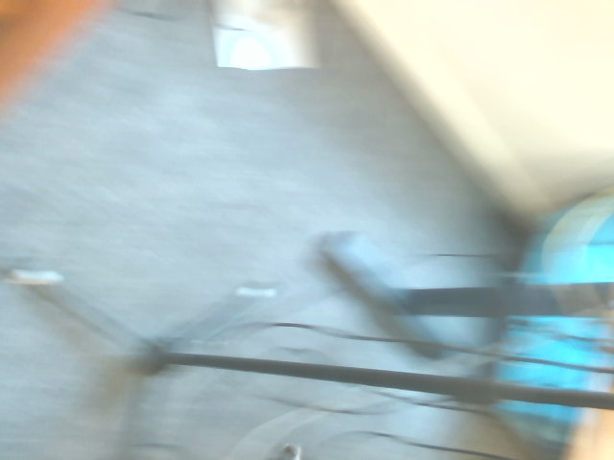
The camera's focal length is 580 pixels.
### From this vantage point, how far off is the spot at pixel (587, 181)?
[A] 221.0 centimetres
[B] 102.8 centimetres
A

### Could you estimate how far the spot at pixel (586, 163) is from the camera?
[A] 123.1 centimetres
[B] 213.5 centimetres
B

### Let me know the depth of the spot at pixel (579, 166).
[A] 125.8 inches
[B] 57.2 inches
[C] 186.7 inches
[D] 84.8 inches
D

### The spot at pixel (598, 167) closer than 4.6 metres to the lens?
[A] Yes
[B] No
A

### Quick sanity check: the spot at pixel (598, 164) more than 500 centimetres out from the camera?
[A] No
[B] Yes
A

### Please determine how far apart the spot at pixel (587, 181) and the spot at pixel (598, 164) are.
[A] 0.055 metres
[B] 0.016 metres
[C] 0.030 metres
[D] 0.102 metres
D

